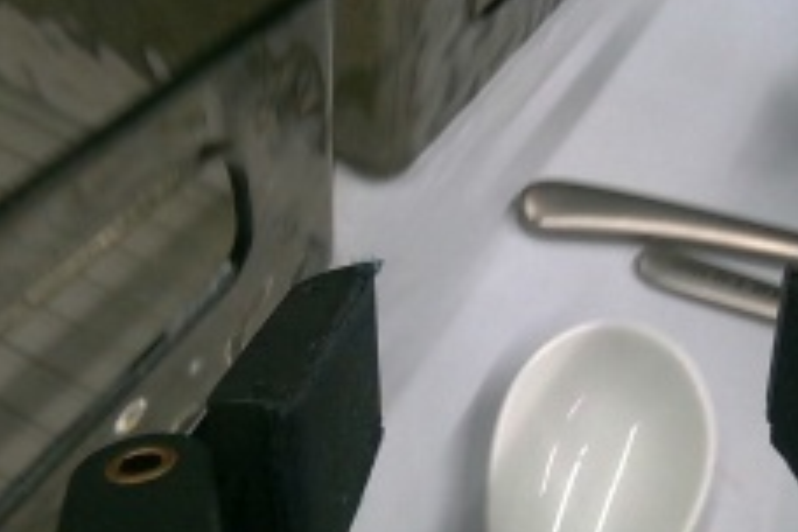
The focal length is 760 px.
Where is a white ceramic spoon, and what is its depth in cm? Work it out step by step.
Position in the image: (600, 449)
Endpoints: (488, 509), (698, 509)
Apparent span = 698 - 488 = 210 px
Real span: about 4.4 cm
Depth = focal length * real span / apparent span = 760 * 4.4 / 210 = 15.9 cm
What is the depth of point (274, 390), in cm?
6.8
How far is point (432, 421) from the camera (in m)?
0.162
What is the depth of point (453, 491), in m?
0.153
